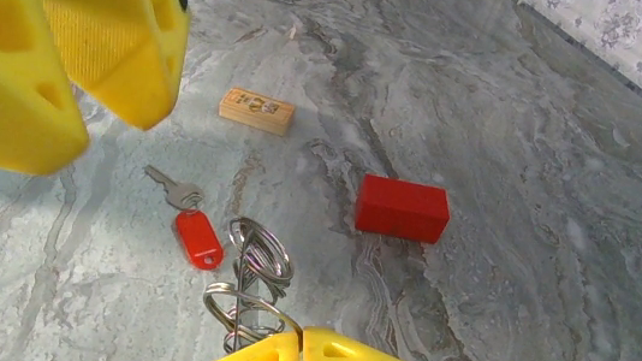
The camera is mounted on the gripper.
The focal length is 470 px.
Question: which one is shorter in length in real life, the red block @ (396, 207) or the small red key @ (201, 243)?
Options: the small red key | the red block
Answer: the small red key

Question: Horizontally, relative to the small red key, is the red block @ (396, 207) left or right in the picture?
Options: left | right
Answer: right

